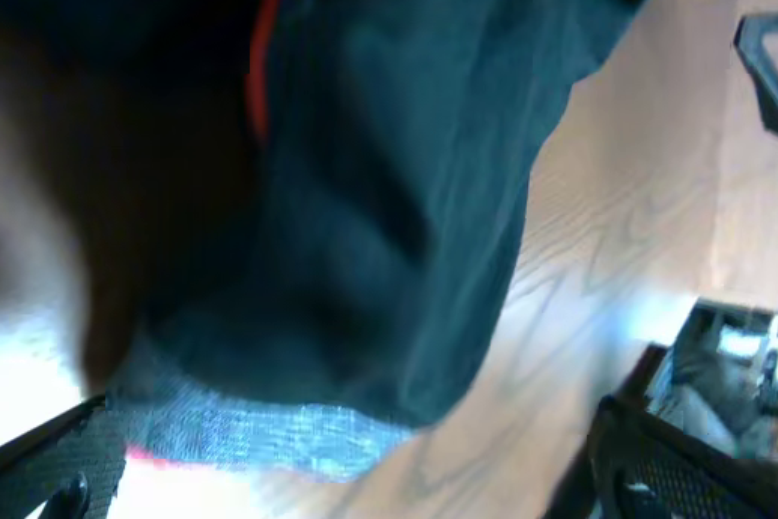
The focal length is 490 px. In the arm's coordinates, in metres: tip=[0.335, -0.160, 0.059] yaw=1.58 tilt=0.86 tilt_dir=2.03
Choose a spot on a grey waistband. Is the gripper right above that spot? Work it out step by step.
Grey waistband: pixel (273, 430)
Spot straight below the gripper: (296, 399)
Gap right in the picture ≈ 0.003 m
Gap up in the picture ≈ -0.013 m
Picture right, in the arm's axes = (cos(yaw), sin(yaw)) = (cos(1.58), sin(1.58)) = (-0.009, 1.000)
Picture up, in the arm's axes = (-sin(yaw), cos(yaw)) = (-1.000, -0.009)
Move = gap right × picture right + gap up × picture up = 0.003 × (-0.009, 1.000) + (-0.013) × (-1.000, -0.009) = (0.013, 0.003) m
New position = tip + move = (0.335, -0.160) + (0.013, 0.003) = (0.348, -0.157) m
Length of the move = √(0.013² + 0.003²) = 0.013 m
Lined up (within 0.02 m)? 0.013 < 0.02, so yes
